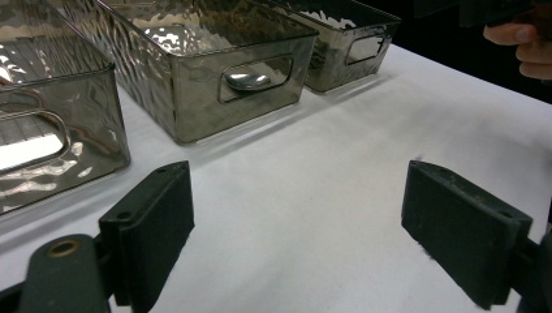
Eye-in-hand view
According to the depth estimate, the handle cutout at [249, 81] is 0.25m from the camera.
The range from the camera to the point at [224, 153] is 0.23m.
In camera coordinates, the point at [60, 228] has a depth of 0.16m.
